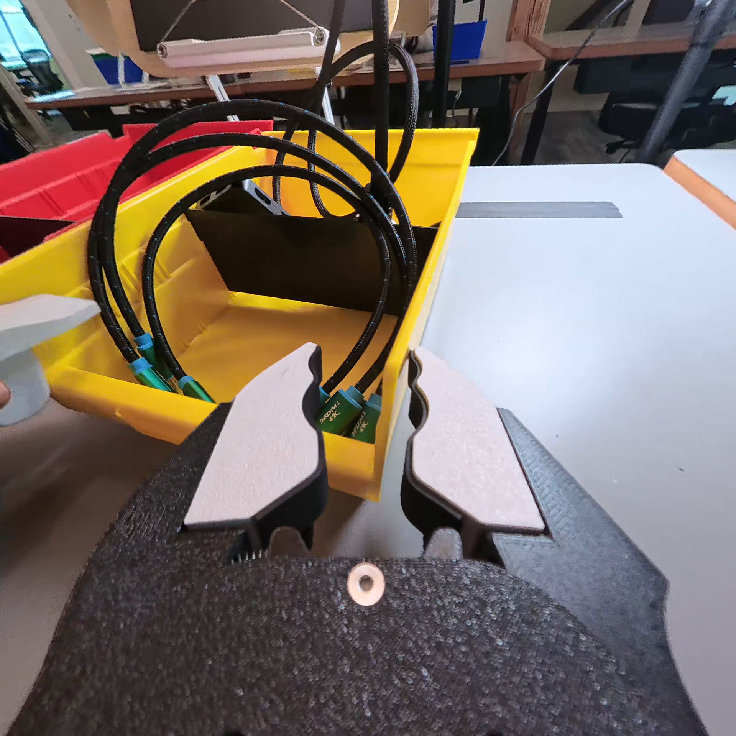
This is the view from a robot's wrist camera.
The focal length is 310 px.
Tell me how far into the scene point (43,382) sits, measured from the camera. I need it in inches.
roughly 6.4 inches
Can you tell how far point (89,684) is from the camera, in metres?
roughly 0.040 metres
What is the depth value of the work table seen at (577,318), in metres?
roughly 0.248 metres
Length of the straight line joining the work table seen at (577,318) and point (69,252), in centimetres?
roughly 34.8 centimetres
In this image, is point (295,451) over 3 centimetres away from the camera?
yes
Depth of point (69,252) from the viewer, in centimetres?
roughly 17.7 centimetres
